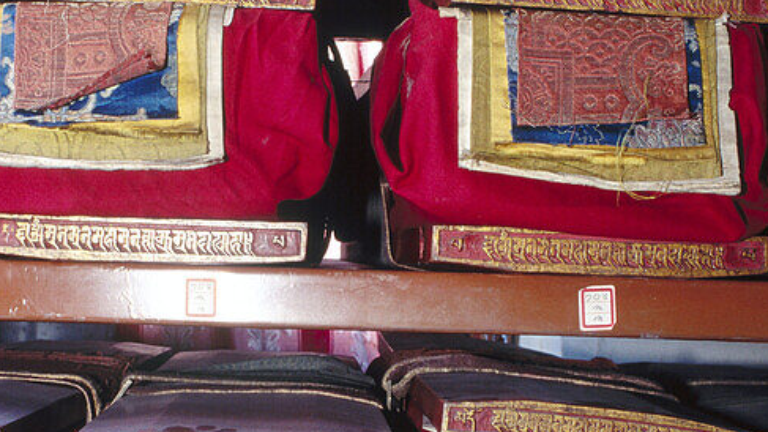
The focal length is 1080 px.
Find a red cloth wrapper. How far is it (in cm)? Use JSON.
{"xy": [535, 196], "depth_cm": 66.9}
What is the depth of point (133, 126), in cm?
66.7
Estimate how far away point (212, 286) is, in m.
0.67
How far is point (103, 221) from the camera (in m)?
0.68
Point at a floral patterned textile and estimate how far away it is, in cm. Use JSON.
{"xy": [600, 68], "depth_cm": 66.1}
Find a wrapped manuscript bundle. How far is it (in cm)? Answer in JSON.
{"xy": [584, 123], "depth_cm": 65.6}
